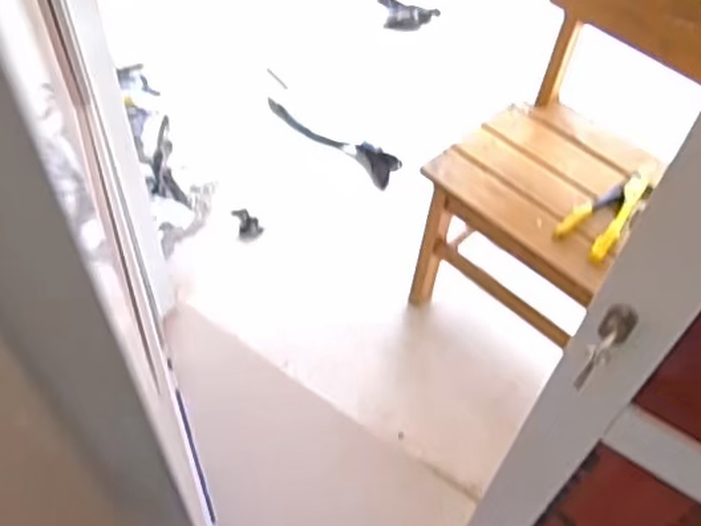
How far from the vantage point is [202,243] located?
1851 mm

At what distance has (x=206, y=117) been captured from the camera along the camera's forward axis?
213.7 centimetres

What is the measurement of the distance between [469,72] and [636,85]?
74.5 cm

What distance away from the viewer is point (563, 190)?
4.793ft

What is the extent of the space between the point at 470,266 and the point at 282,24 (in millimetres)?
1236

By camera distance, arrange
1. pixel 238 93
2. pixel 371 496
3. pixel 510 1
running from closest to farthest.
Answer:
1. pixel 371 496
2. pixel 238 93
3. pixel 510 1

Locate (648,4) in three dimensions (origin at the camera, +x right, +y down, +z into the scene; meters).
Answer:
(0.533, -0.462, 1.327)

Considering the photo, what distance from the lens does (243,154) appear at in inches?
81.89

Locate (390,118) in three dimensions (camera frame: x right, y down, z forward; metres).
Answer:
(0.117, -0.415, 2.138)

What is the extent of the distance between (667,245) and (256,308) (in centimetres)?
126.4

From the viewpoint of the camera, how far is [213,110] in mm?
2158

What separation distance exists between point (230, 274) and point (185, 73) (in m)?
0.769

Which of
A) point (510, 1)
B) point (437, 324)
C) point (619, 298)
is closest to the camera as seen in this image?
point (619, 298)

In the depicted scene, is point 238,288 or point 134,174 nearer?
point 134,174

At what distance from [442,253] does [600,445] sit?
812 millimetres

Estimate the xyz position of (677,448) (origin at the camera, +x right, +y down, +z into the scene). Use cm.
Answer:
(35.7, 20.2, 80.9)

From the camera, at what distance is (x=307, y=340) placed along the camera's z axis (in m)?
1.737

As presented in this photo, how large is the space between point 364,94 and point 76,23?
1.262 meters

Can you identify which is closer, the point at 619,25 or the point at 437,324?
the point at 619,25

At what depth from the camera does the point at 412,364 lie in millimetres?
1708

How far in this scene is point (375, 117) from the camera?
2150mm

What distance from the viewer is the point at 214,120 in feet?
7.004
